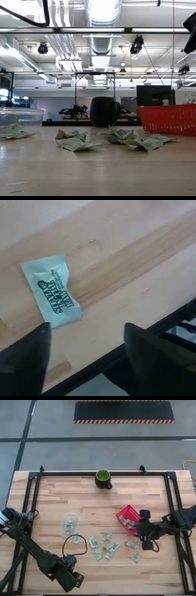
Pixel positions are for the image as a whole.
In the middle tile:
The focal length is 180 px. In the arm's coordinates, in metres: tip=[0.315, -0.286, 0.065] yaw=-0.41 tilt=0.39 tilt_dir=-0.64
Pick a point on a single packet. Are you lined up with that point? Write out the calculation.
Single packet: pixel (53, 292)
Spot straight below the gripper: (64, 301)
Error right in the image ≈ -0.009 m
Error up in the image ≈ 0.009 m
Image right, in the arm's axes = (cos(yaw), sin(yaw)) = (cos(-0.41), sin(-0.41)) = (0.917, -0.399)
Image up, in the arm's axes = (-sin(yaw), cos(yaw)) = (0.399, 0.917)
Move = error right × image right + error up × image up = -0.009 × (0.917, -0.399) + 0.009 × (0.399, 0.917) = (-0.005, 0.012) m
Goal = tip + move = (0.315, -0.286) + (-0.005, 0.012) = (0.310, -0.274) m
Length of the move = √((-0.005)² + 0.012²) = 0.013 m
Lined up (within 0.02 m)? 0.013 < 0.02, so yes
